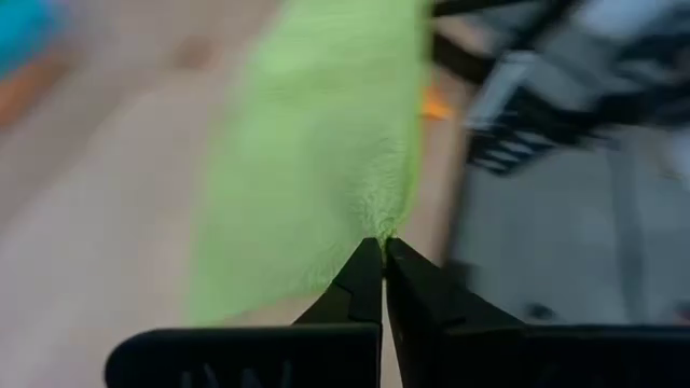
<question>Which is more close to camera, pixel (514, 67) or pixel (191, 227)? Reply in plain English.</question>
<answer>Between pixel (514, 67) and pixel (191, 227), the one closer to the camera is pixel (191, 227).</answer>
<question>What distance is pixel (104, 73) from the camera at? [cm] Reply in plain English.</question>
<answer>From where the picture was taken, pixel (104, 73) is about 43.7 centimeters away.</answer>
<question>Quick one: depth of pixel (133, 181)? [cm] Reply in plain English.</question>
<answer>The camera is separated from pixel (133, 181) by 40.4 centimeters.</answer>
